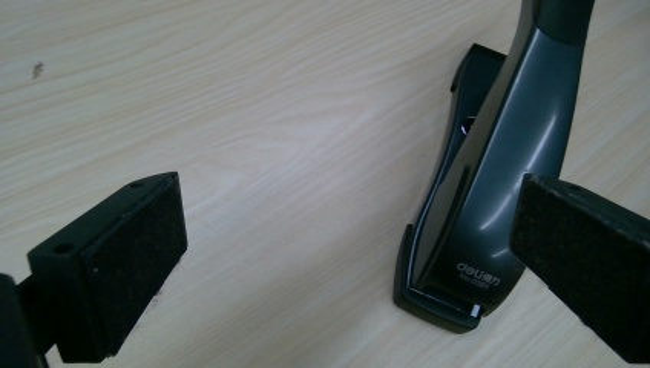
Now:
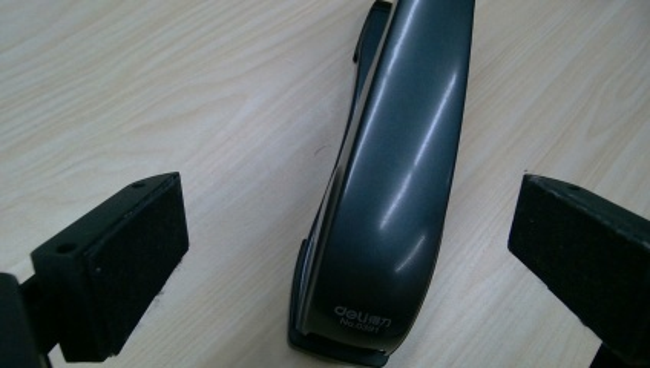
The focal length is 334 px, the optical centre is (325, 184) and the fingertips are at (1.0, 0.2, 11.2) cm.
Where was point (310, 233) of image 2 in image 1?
[417, 219]
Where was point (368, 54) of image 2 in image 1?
[469, 85]
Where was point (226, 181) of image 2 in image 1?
[347, 170]
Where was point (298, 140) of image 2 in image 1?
[404, 146]
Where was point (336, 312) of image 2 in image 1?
[458, 267]
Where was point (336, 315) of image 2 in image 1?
[457, 270]
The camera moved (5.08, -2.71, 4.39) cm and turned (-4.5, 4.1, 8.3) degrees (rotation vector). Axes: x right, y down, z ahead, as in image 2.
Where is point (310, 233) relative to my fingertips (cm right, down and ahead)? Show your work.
In image 1: (417, 219)
Lens distortion: small
Without the rotation = (417, 219) rotated by (4.5, -4.1, -8.3) degrees = (394, 181)
Disparity in x = 394 - 310 = 84 px
Pixels from centre = 394 - 325 = 69 px
Depth = (focal length * move right - pixels from centre * move ahead) / disparity = (334 * 5.08 - 69 * 4.39) / 84 = (1696.72 - 302.91) / 84 = 1393.81 / 84 = 16.6 cm
Right of the camera = (x - centre x) * depth / focal length = (310 - 325) * 16.6 / 334 = -0.7 cm
Down from the camera = (y - centre y) * depth / focal length = (233 - 184) * 16.6 / 334 = 2.4 cm
Offset = (right, down, depth) - fingertips = (-0.7, 2.4, 16.6) - (1.0, 0.2, 11.2) = (-1.7, 2.2, 5.4) cm
Would the fingertips close on that exact spot? no
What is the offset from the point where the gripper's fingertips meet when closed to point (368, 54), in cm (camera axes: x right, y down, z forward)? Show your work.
In image 1: (469, 85)
Lens distortion: small
Without the rotation = (469, 85) rotated by (4.5, -4.1, -8.3) degrees = (428, 41)
Disparity in x = 428 - 368 = 60 px
Pixels from centre = 428 - 325 = 103 px
Depth = (focal length * move right - pixels from centre * move ahead) / disparity = (334 * 5.08 - 103 * 4.39) / 60 = (1696.72 - 452.17) / 60 = 1244.55 / 60 = 20.7 cm
Right of the camera = (x - centre x) * depth / focal length = (368 - 325) * 20.7 / 334 = 2.7 cm
Down from the camera = (y - centre y) * depth / focal length = (54 - 184) * 20.7 / 334 = -8.1 cm
Offset = (right, down, depth) - fingertips = (2.7, -8.1, 20.7) - (1.0, 0.2, 11.2) = (1.7, -8.3, 9.5) cm
Would the fingertips close on that exact spot? no
